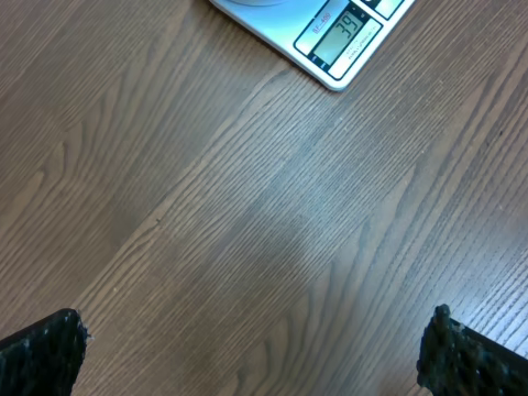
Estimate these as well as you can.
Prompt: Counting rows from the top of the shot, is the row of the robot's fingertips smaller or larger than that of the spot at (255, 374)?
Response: Smaller

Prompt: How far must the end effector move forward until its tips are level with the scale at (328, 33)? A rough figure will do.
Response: Around 292 mm

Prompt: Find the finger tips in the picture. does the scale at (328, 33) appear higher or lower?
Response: Higher

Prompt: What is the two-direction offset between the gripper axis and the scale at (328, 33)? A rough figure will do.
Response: Right 66 mm / up 65 mm

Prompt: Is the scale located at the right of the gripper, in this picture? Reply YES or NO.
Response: YES

